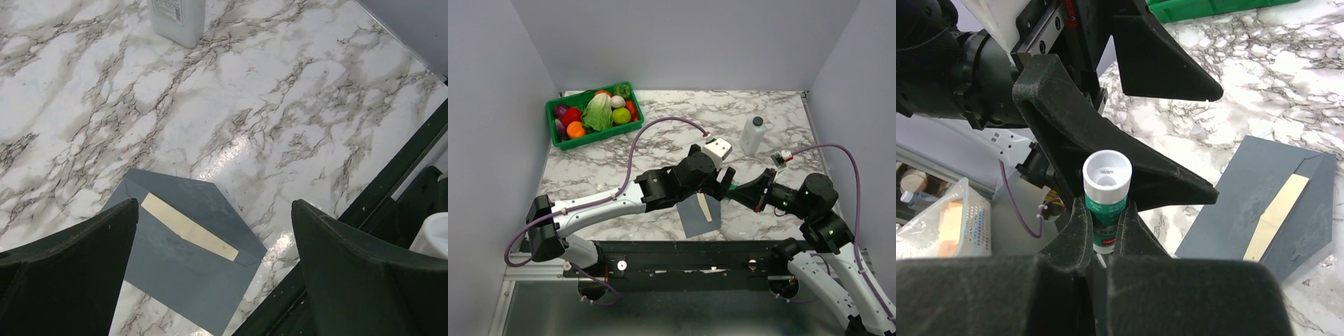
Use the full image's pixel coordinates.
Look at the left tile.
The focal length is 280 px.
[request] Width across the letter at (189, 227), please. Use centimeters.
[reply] 2.6 centimeters
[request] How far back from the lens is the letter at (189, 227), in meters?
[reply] 0.368 meters
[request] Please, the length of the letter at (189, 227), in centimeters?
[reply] 14.5 centimeters
